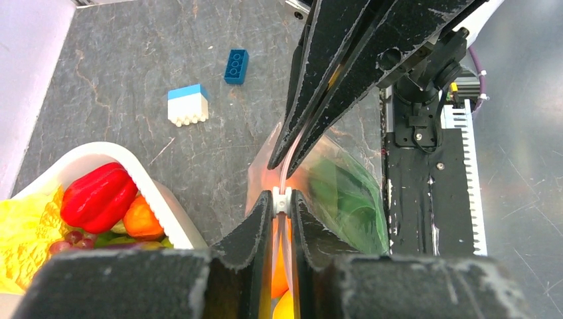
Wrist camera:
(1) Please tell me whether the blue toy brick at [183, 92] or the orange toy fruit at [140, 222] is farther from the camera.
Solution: The blue toy brick.
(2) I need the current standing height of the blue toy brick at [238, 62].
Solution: 2.1 centimetres.
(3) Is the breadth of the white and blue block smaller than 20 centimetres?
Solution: Yes.
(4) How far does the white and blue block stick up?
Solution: 3.2 centimetres.
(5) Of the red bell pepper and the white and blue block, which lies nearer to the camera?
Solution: The red bell pepper.
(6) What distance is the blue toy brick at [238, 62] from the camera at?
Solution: 53.0 centimetres.
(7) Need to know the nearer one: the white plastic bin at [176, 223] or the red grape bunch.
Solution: The white plastic bin.
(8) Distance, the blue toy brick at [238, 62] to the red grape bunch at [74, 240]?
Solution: 37.6 centimetres.
